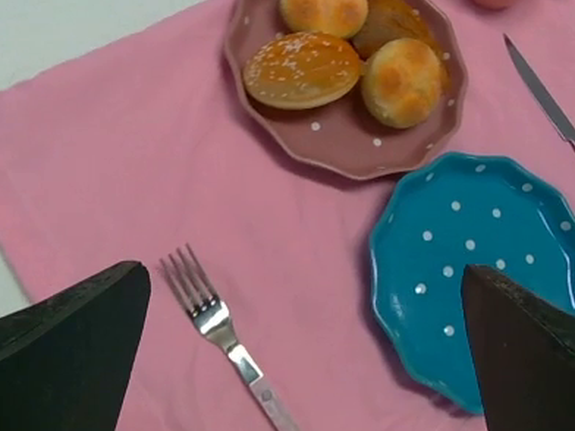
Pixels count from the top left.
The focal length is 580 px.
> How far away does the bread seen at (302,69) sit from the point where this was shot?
Estimated at 39.5 cm.
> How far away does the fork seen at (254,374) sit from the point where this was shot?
Estimated at 38.1 cm.
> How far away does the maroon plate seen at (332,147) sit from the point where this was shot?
Estimated at 43.4 cm.
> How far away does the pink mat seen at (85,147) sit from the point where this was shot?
Estimated at 39.6 cm.
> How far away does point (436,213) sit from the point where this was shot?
Estimated at 43.9 cm.
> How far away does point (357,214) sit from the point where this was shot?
Estimated at 42.8 cm.
